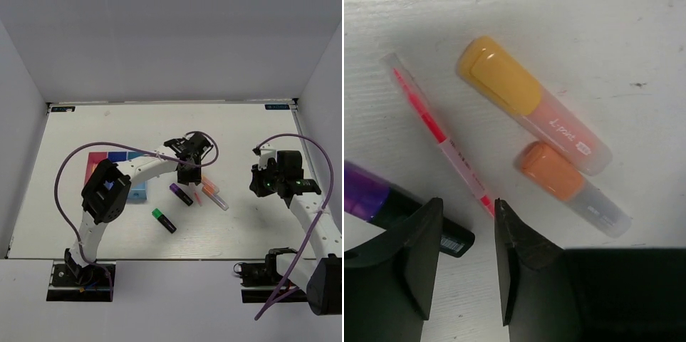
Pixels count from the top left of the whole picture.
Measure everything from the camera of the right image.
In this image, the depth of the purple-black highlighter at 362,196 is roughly 160 mm.
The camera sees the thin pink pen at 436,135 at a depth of 165 mm.
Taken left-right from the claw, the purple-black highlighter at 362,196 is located 61 mm to the left.
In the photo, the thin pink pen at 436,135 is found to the left of the gripper.
